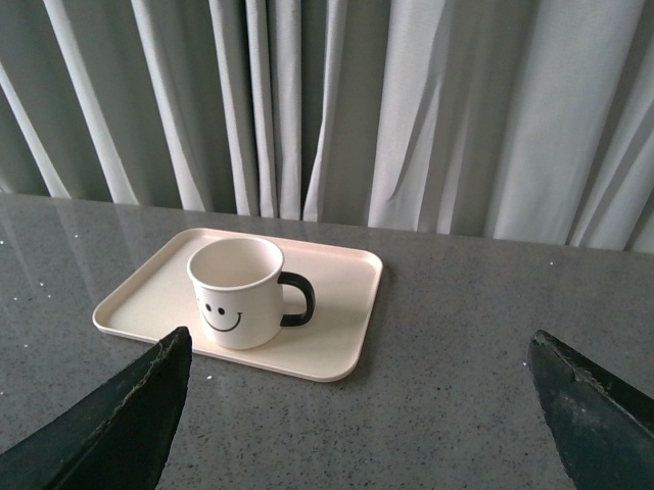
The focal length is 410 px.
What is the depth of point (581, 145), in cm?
49.3
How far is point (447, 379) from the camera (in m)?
0.390
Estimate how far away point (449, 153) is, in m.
0.551
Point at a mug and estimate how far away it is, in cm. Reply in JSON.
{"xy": [237, 276], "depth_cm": 46.1}
